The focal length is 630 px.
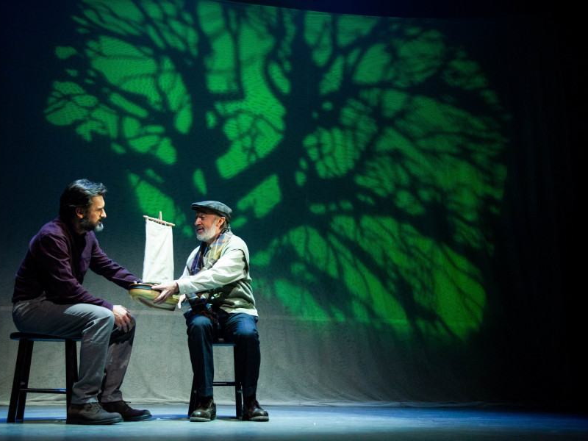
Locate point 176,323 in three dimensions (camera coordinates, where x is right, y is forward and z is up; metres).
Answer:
(-0.82, 4.38, -0.72)

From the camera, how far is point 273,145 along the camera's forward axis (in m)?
4.74

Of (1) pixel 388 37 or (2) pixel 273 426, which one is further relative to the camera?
(1) pixel 388 37

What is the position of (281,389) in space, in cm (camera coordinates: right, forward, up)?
(-9, 442, -119)

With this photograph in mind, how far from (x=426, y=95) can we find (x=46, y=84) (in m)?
2.90

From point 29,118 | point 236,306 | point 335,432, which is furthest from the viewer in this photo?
point 29,118

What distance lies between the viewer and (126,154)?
177 inches

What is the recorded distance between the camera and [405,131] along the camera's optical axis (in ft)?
16.3

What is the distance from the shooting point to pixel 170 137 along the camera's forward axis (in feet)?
15.0

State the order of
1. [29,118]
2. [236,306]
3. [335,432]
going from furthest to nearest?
[29,118], [236,306], [335,432]

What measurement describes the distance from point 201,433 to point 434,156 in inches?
128

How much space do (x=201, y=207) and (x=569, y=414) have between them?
102 inches

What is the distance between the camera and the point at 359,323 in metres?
4.65

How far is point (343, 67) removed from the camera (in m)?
5.01

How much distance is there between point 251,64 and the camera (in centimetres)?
486

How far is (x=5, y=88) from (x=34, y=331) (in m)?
2.36

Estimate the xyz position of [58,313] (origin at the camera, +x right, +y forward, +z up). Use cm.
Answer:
(-103, 274, -40)

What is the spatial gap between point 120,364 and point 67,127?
7.10 ft

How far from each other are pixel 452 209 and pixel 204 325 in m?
2.62

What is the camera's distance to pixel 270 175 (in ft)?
15.4

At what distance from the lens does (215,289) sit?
3.20 m

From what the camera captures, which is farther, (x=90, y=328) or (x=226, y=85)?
(x=226, y=85)

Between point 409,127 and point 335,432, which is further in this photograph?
point 409,127
